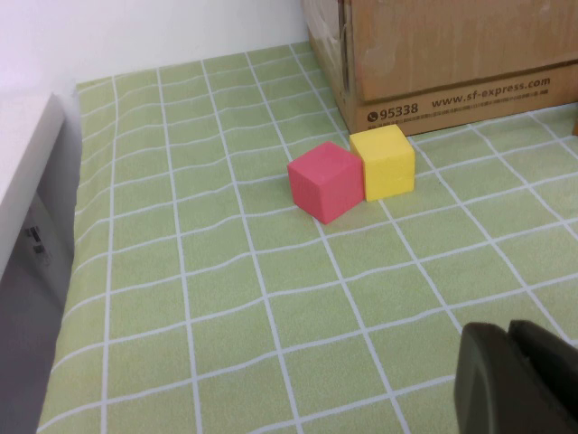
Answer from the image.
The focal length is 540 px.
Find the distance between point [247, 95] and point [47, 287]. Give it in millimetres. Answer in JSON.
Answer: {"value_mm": 364}
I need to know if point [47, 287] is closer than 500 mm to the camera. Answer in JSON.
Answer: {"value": false}
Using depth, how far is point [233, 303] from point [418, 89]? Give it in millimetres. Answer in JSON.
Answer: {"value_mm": 210}
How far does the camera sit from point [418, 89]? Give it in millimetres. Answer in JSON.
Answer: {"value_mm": 405}
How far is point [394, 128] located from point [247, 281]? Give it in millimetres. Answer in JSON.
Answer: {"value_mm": 150}
